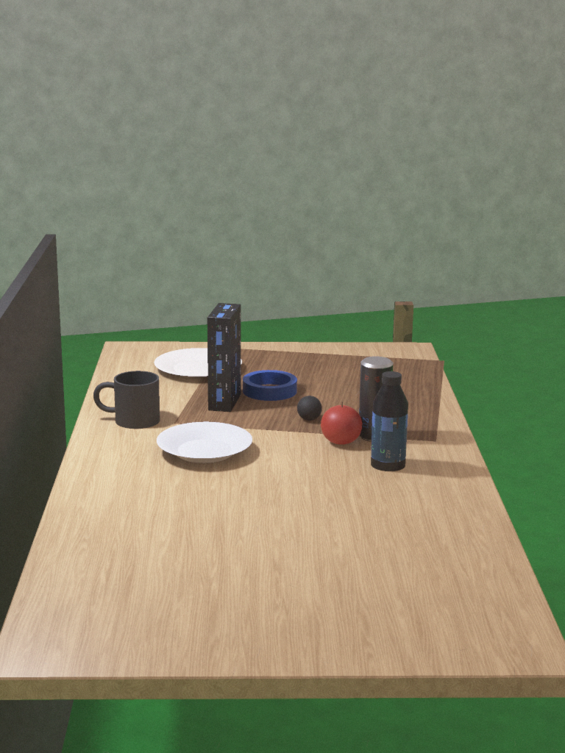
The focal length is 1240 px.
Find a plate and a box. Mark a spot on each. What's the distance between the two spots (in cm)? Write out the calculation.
Plate: at (204, 441), depth ≈ 202.8 cm
Box: at (224, 357), depth ≈ 213.3 cm
Offset in the image plane ≈ 14.3 cm
Depth offset = 213.3 - 202.8 = 10.5 cm
Straight-line distance = √(offset in the image plane² + depth offset²) = √(14.3² + 10.5²) = 17.7 cm
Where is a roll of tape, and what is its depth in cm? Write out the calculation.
Pixel: (269, 392)
Edge pixels: (243, 385), (296, 385)
Size in pixels = 296 - 243 = 53 px
Physical size ≈ 9.7 cm
Depth = focal length · physical size / size in pixels = 1240 · 9.7 / 53 = 226.9 cm
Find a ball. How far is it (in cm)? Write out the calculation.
Pixel: (309, 408)
Edge pixels: (309, 395), (309, 420)
Size in pixels = 420 - 395 = 25 px
Physical size ≈ 4.1 cm
Depth = focal length · physical size / size in pixels = 1240 · 4.1 / 25 = 203.4 cm
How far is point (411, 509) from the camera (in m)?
1.805
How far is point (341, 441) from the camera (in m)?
2.011
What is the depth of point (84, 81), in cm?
492.6
